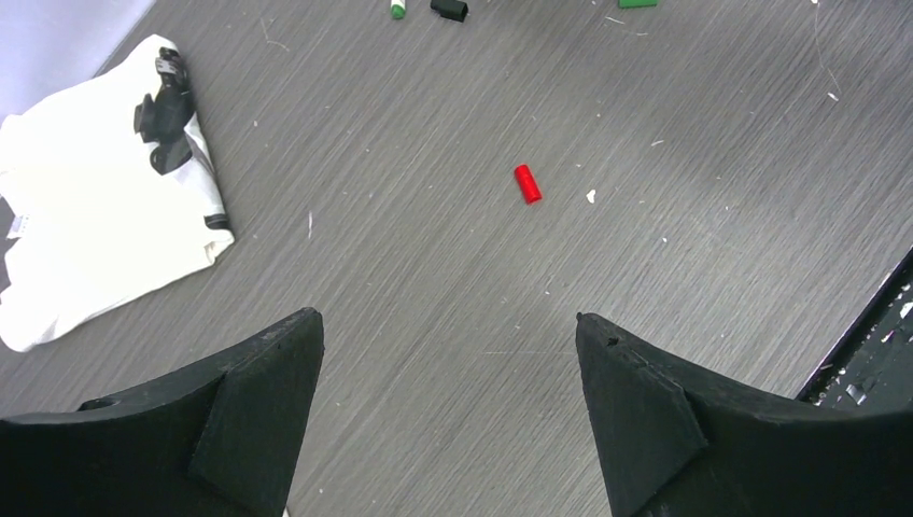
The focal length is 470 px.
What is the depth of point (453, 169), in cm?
39.1
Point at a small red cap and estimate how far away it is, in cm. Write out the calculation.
Location: (525, 183)
Endpoints: (519, 165), (535, 202)
Size in pixels = √((535 - 519)² + (202 - 165)²) = 40 px
Physical size ≈ 3.3 cm
Depth = focal length × physical size / size in pixels = 470 × 3.3 / 40 = 38.8 cm
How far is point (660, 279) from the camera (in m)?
0.339
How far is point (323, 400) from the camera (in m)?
0.381
